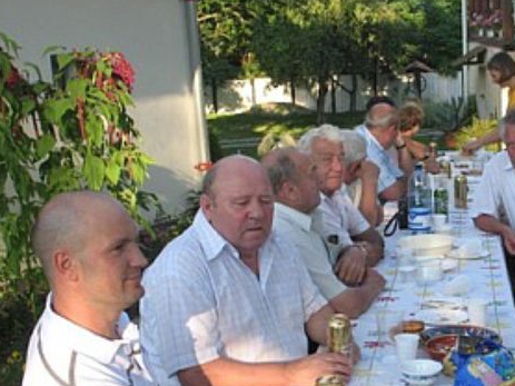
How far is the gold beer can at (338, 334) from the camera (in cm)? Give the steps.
Edges: (341, 313), (339, 353)
True size: about 12.1 cm
Size in the image = sqrt((341 - 339)^2 + (353 - 313)^2) = 40 px
Focal length: about 820 px
Distance from the camera = focal length * true size / size in the image = 820 * 12.1 / 40 = 248.1 cm
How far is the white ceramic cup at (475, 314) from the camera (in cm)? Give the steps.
Edges: (476, 299), (476, 326)
True size: about 9.7 cm
Size in the image = 326 - 299 = 27 px
Distance from the camera = focal length * true size / size in the image = 820 * 9.7 / 27 = 294.6 cm
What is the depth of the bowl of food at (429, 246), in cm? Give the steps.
Edges: (398, 245), (452, 245)
True size: about 26.6 cm
Size in the image = 452 - 398 = 54 px
Distance from the camera = focal length * true size / size in the image = 820 * 26.6 / 54 = 403.9 cm
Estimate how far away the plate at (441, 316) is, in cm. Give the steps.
Edges: (415, 316), (467, 316)
True size: about 18.8 cm
Size in the image = 467 - 415 = 52 px
Distance from the camera = focal length * true size / size in the image = 820 * 18.8 / 52 = 296.5 cm
